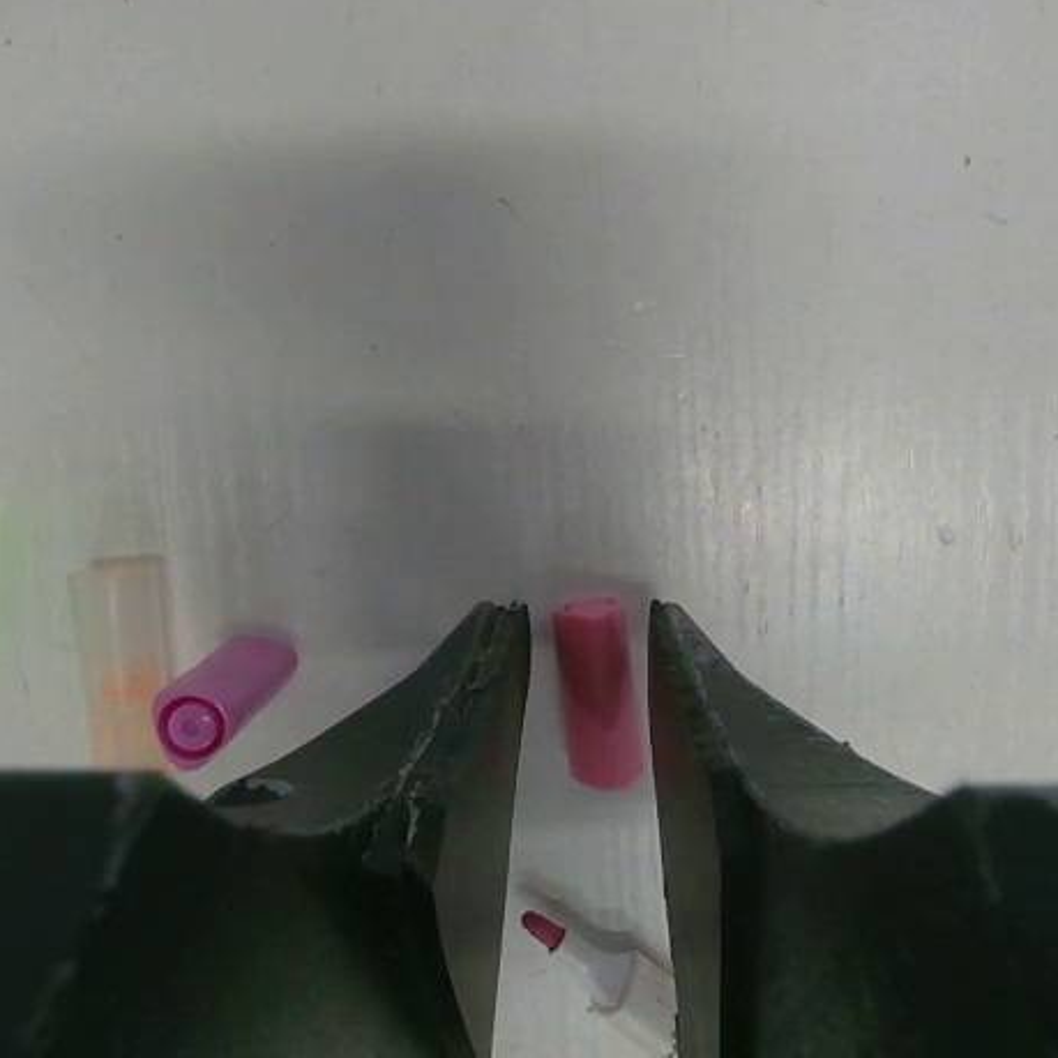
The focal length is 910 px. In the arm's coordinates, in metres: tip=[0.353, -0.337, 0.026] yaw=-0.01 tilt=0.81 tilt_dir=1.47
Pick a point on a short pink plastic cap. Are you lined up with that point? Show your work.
Short pink plastic cap: at (600, 699)
Going straight down, the gripper lands at: (584, 623)
Error right in the image ~ 0.002 m
Error up in the image ~ -0.013 m
Image right, in the arm's axes = (cos(yaw), sin(yaw)) = (cos(-0.01), sin(-0.01)) = (1.000, -0.010)
Image up, in the arm's axes = (-sin(yaw), cos(yaw)) = (0.010, 1.000)
Move = error right * image right + error up * image up = 0.002 * (1.000, -0.010) + (-0.013) * (0.010, 1.000) = (0.002, -0.013) m
New position = tip + move = (0.353, -0.337) + (0.002, -0.013) = (0.355, -0.350) m
Distance to move = sqrt(0.002**2 + (-0.013)**2) = 0.013 m
Lined up (within 0.02 m)? 0.013 < 0.02, so yes
